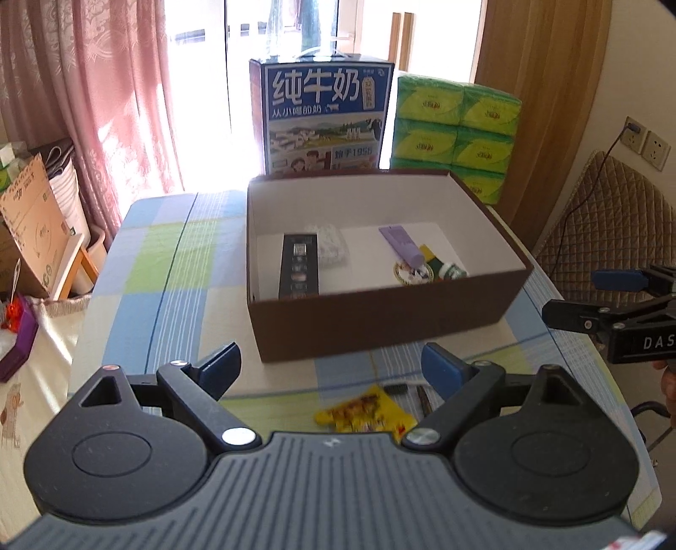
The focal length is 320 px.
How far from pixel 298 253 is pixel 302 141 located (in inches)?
8.32

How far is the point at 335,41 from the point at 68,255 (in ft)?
5.097

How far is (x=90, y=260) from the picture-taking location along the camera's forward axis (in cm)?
111.6

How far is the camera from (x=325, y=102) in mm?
446

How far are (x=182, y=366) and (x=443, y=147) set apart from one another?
0.606 metres

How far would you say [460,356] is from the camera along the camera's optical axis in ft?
1.250

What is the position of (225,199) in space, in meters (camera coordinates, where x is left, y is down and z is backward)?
(0.214, -0.142, -0.602)

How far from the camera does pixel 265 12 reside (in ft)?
4.114

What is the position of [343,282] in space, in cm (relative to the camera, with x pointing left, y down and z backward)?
(-1.7, 1.8, -46.1)

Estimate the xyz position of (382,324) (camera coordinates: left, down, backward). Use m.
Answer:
(-0.056, 0.060, -0.344)

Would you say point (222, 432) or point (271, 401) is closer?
point (222, 432)

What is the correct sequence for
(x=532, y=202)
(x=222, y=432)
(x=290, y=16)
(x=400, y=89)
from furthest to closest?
(x=290, y=16), (x=532, y=202), (x=400, y=89), (x=222, y=432)

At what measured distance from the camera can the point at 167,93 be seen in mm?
1055

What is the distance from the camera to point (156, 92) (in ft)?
3.423

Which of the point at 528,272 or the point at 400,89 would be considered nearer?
the point at 528,272

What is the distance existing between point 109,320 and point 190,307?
13.6cm

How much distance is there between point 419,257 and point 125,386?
0.447 meters

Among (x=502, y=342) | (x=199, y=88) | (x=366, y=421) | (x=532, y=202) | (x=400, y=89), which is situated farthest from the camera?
(x=199, y=88)

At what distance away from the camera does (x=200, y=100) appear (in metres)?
1.161

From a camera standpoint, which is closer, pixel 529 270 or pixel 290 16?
pixel 529 270

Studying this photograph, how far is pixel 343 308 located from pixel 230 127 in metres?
1.305

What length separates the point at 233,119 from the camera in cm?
128.7

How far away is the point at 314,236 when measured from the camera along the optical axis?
1.350ft
